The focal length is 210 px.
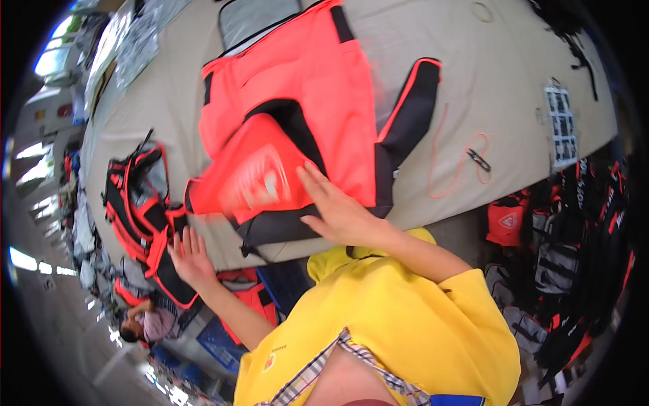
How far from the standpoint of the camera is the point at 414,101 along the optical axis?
13.97 inches

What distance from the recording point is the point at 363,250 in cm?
50.3

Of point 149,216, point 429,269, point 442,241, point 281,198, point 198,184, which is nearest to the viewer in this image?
point 198,184

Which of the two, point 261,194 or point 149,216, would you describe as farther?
point 149,216

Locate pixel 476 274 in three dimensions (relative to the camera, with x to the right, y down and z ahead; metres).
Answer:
(0.275, 0.132, 0.282)

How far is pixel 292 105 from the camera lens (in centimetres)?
39.4

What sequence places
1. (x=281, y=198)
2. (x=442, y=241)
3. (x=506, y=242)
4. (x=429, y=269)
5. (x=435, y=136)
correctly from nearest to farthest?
(x=429, y=269)
(x=281, y=198)
(x=435, y=136)
(x=506, y=242)
(x=442, y=241)

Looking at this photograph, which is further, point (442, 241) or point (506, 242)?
point (442, 241)

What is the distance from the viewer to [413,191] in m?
0.524

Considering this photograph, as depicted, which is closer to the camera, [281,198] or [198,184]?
[198,184]

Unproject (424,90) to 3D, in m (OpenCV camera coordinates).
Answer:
(0.208, -0.229, 0.350)

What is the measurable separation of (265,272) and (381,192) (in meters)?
0.991

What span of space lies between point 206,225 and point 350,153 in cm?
66.7

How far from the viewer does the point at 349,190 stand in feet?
1.309

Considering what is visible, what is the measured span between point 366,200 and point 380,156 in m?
0.090

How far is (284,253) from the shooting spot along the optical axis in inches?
27.22

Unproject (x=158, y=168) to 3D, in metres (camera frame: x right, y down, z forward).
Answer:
(-0.734, -0.142, 0.691)

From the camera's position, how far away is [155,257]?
716 mm

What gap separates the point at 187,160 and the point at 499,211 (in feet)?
4.834

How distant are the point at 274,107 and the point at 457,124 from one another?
18.43 inches

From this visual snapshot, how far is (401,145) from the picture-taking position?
1.262ft

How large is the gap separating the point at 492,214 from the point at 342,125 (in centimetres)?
102.6

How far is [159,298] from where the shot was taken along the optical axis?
1.075 m
